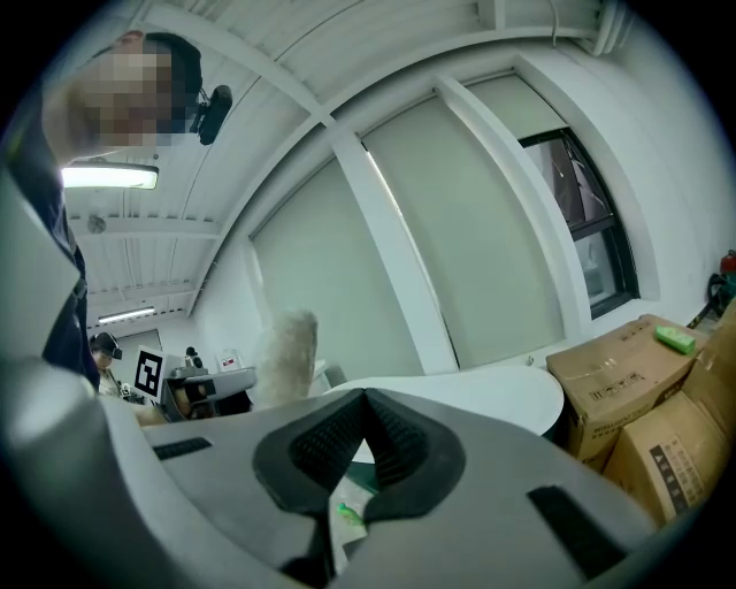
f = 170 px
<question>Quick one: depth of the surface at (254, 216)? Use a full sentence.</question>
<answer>The surface at (254, 216) sits 160.2 cm from the camera.</answer>
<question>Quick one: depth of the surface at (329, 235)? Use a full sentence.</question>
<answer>The surface at (329, 235) sits 139.0 cm from the camera.</answer>
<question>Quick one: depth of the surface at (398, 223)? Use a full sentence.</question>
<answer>The surface at (398, 223) sits 104.0 cm from the camera.</answer>
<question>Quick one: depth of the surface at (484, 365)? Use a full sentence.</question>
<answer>The surface at (484, 365) sits 101.3 cm from the camera.</answer>
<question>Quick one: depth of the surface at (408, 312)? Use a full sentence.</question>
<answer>The surface at (408, 312) sits 106.4 cm from the camera.</answer>
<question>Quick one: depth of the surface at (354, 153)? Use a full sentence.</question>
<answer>The surface at (354, 153) sits 109.8 cm from the camera.</answer>
